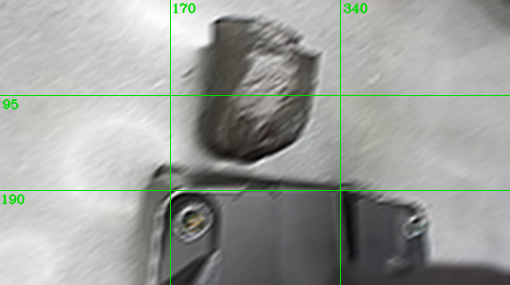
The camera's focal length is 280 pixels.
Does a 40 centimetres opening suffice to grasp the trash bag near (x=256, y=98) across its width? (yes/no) Yes
